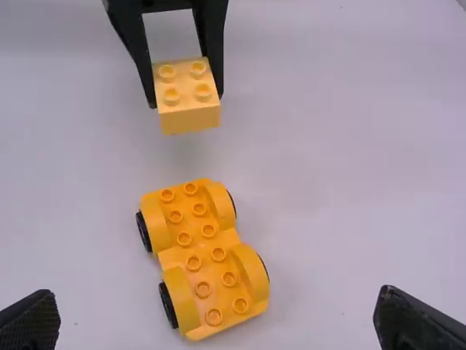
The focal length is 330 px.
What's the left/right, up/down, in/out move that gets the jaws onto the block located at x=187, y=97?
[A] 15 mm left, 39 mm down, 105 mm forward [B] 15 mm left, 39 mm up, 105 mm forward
[B]

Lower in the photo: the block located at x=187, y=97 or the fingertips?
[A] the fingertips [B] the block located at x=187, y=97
[A]

